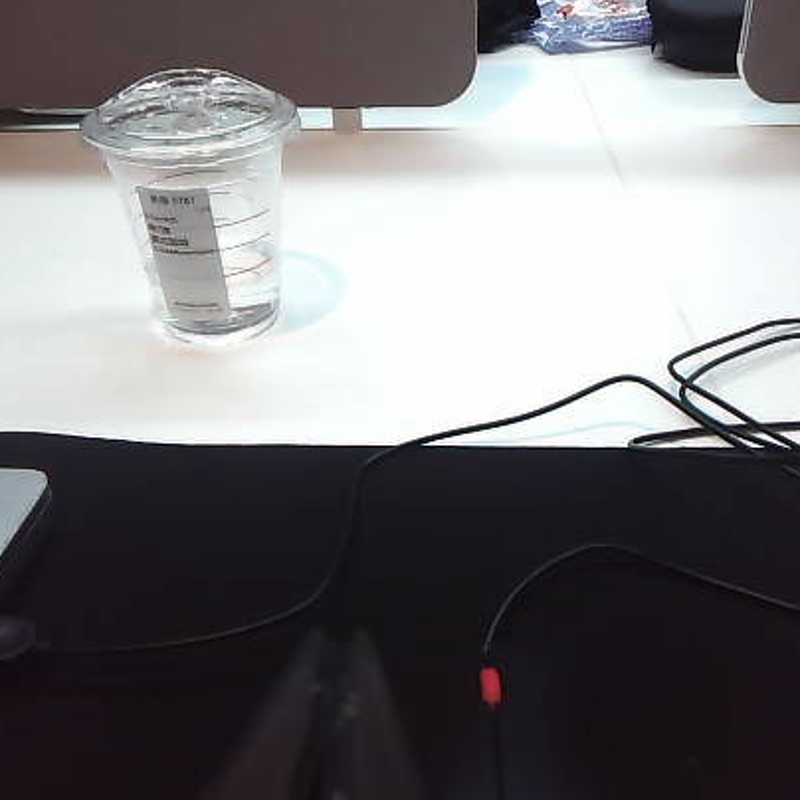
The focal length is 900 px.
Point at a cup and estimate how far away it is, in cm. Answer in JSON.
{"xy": [193, 137], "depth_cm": 38.8}
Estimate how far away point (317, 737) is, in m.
0.08
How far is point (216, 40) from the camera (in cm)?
67.4
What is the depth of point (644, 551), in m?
0.31
